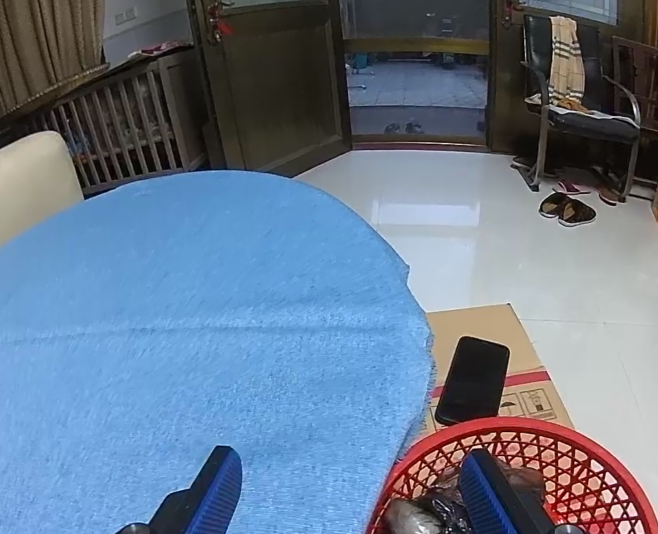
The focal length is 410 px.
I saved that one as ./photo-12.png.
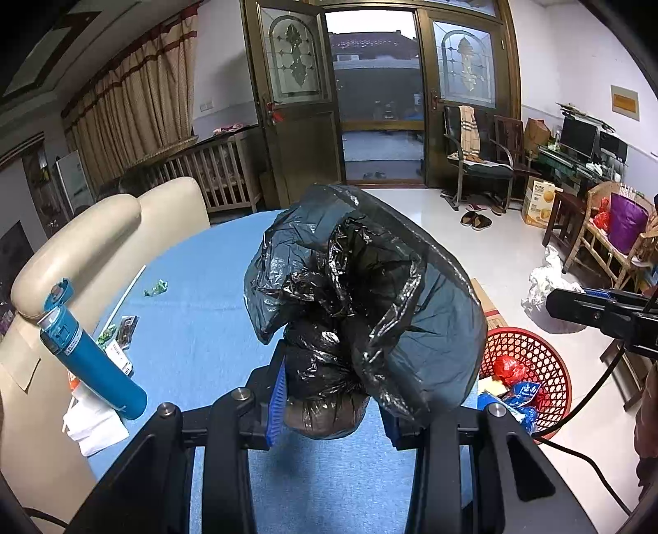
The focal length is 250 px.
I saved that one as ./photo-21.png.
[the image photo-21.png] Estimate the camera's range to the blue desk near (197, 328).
0.42 m
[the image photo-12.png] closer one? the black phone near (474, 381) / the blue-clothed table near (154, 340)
The blue-clothed table
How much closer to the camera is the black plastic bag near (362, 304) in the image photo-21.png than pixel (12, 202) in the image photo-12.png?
0.66 m
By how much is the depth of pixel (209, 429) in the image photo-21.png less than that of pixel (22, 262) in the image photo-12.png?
0.51 m
